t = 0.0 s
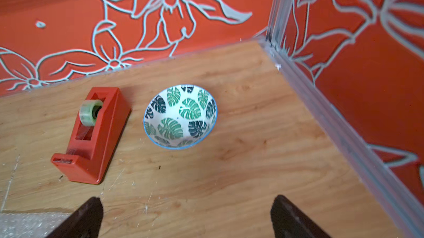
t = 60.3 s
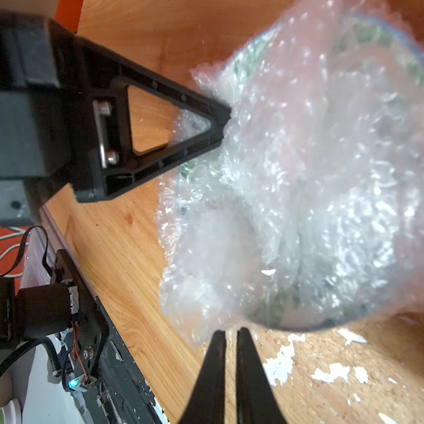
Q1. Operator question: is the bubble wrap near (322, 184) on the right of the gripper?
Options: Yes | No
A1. Yes

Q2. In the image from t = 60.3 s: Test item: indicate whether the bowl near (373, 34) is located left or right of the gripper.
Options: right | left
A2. right

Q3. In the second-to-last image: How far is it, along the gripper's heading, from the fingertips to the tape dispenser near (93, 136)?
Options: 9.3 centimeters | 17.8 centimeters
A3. 17.8 centimeters

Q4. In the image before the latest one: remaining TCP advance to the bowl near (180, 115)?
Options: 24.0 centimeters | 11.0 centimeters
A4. 24.0 centimeters

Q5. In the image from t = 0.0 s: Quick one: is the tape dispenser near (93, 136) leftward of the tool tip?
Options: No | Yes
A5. Yes

